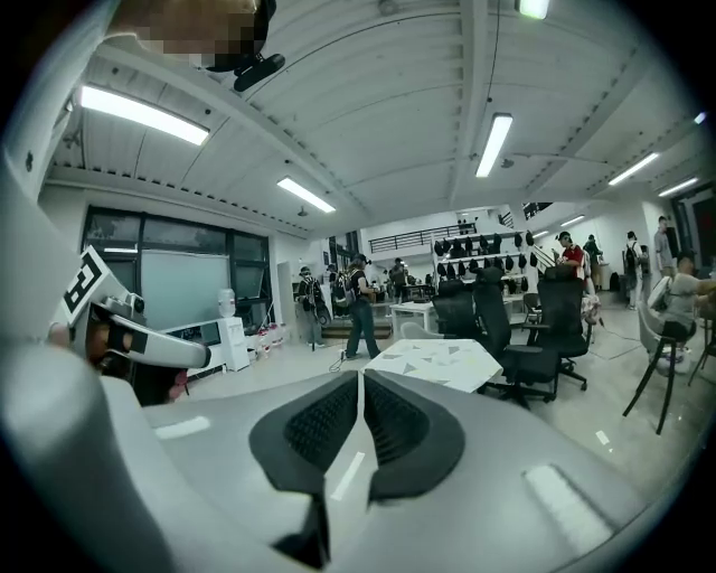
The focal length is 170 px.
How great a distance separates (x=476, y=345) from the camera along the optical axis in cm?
80.1

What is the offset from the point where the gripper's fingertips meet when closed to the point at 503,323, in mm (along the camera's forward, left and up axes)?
(1029, -1239, -254)

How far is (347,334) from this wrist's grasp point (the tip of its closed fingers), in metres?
3.781

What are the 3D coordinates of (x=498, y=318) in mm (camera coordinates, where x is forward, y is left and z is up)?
(1121, -1144, -252)

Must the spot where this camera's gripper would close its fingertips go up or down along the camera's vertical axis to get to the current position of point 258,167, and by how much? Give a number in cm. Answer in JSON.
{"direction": "up", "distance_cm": 168.6}

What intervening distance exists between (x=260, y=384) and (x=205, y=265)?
2.391 metres

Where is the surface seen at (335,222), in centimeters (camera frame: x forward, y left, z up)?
(420.6, 56.1, 169.1)

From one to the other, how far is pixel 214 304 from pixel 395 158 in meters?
3.977

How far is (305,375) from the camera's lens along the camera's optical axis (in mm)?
2115

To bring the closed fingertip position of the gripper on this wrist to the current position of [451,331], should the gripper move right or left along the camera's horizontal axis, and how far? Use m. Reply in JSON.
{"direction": "right", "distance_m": 1.110}

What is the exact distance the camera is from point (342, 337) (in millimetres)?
3712

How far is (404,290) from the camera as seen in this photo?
5086 millimetres

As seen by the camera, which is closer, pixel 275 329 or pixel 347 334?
pixel 275 329

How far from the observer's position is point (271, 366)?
2409mm

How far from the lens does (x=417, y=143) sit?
173.0 cm

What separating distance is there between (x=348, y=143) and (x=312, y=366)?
3.085 metres

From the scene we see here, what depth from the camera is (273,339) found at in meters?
3.086

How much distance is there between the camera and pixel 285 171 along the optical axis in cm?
205.0

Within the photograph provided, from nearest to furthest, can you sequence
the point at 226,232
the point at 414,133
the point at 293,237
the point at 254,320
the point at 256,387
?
the point at 414,133 < the point at 256,387 < the point at 226,232 < the point at 254,320 < the point at 293,237

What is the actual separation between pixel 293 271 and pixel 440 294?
2924mm

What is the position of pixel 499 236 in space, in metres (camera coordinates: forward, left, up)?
(2.472, -2.597, 0.921)

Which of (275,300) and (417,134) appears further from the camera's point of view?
(275,300)

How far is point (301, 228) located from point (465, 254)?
12.997ft

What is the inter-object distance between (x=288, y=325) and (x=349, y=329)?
1413 mm

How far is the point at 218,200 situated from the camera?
2.279 meters

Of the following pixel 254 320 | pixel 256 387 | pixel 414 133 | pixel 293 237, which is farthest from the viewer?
pixel 293 237

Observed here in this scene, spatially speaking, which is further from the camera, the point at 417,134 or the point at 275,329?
the point at 275,329
